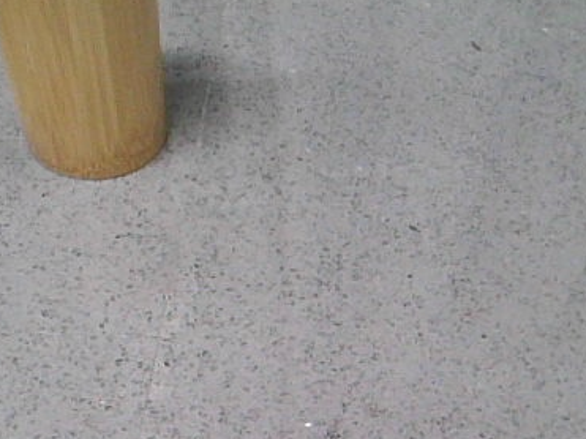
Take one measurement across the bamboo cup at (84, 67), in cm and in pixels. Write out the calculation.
True span ≈ 7.5 cm
Opposite edges: (10, 74), (161, 61)
Span in the image = √((161 - 10)² + (74 - 61)²) = 152 px
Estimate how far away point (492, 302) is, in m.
0.383
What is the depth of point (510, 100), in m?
0.479
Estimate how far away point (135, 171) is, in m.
0.428
